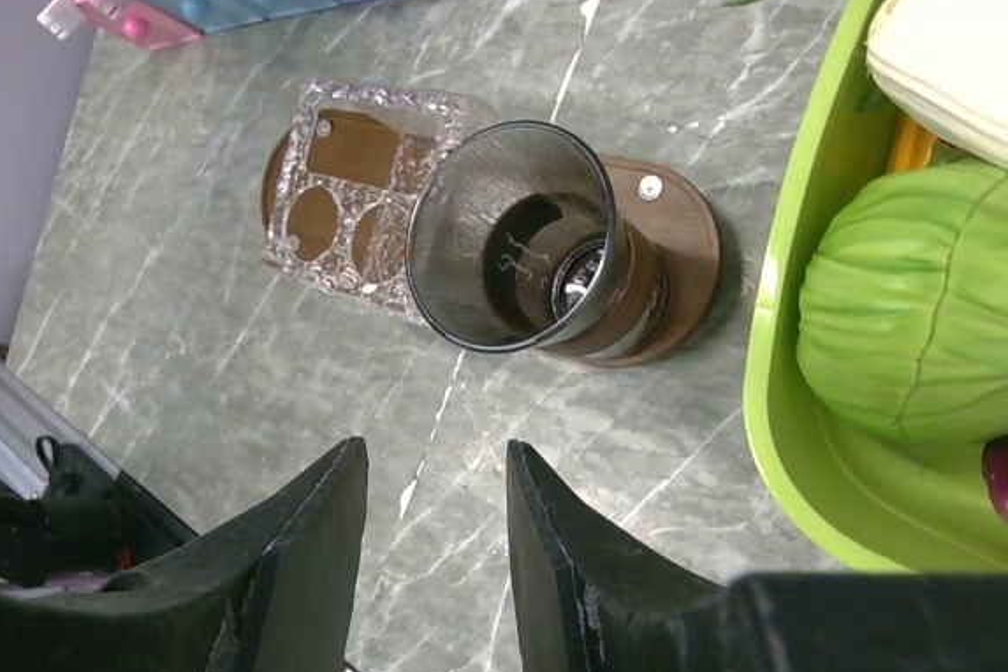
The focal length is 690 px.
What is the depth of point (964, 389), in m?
0.209
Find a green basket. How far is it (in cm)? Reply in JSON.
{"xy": [889, 505], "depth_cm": 26.9}
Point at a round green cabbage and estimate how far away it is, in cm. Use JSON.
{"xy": [905, 294], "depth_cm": 20.6}
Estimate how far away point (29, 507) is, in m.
0.486
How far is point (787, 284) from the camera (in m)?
0.246
